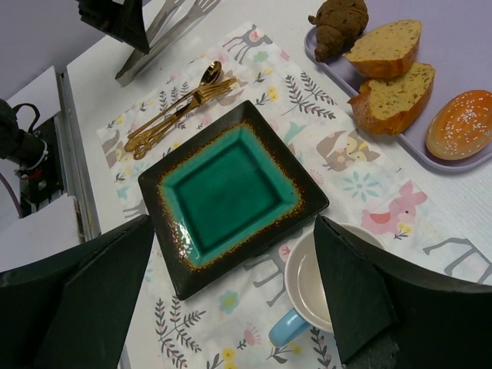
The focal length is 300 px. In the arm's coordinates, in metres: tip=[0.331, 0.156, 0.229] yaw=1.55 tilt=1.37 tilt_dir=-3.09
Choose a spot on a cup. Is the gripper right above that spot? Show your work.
Cup: at (304, 288)
Where the gripper would land: (285, 269)
Gap right in the image ≈ 0.012 m
Gap up in the image ≈ -0.015 m
Image right, in the arm's axes = (cos(yaw), sin(yaw)) = (cos(1.55), sin(1.55)) = (0.021, 1.000)
Image up, in the arm's axes = (-sin(yaw), cos(yaw)) = (-1.000, 0.021)
Move = gap right * image right + gap up * image up = 0.012 * (0.021, 1.000) + (-0.015) * (-1.000, 0.021) = (0.015, 0.012) m
New position = tip + move = (0.331, 0.156) + (0.015, 0.012) = (0.346, 0.168) m
Length of the move = sqrt(0.015^2 + 0.012^2) = 0.019 m
Lined up (within 0.02 m)? 0.019 < 0.02, so yes
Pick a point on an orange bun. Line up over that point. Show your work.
Orange bun: at (460, 130)
Where the gripper would land: (285, 269)
Gap right in the image ≈ 0.170 m
Gap up in the image ≈ 0.134 m
Image right, in the arm's axes = (cos(yaw), sin(yaw)) = (cos(1.55), sin(1.55)) = (0.021, 1.000)
Image up, in the arm's axes = (-sin(yaw), cos(yaw)) = (-1.000, 0.021)
Move = gap right * image right + gap up * image up = 0.170 * (0.021, 1.000) + 0.134 * (-1.000, 0.021) = (-0.130, 0.173) m
New position = tip + move = (0.331, 0.156) + (-0.130, 0.173) = (0.201, 0.329) m
Length of the move = sqrt((-0.130)^2 + 0.173^2) = 0.216 m
Lined up before moving (within 0.02 m)? 0.216 >= 0.02, so no
